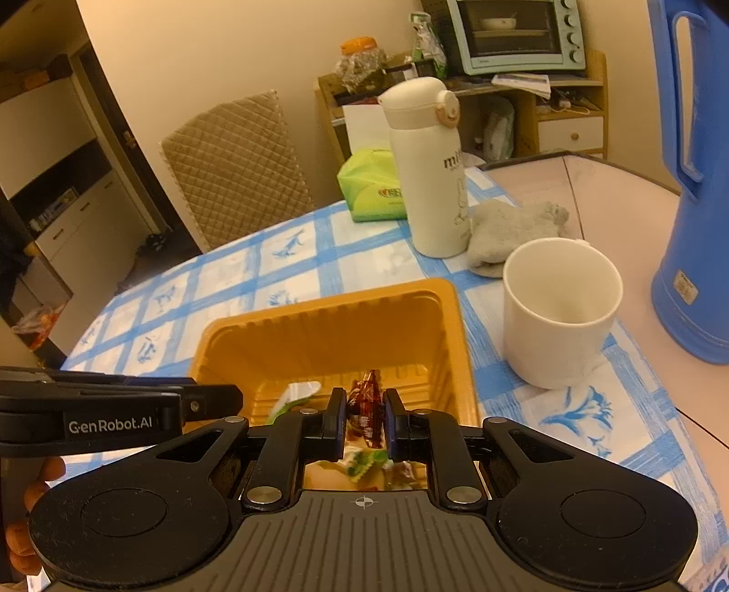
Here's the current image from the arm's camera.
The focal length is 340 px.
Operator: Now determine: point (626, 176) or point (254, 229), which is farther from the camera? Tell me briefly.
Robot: Point (254, 229), I'd say.
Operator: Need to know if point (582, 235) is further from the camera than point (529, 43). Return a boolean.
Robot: false
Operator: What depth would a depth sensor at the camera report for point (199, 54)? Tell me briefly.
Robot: It's roughly 83.5 centimeters from the lens.
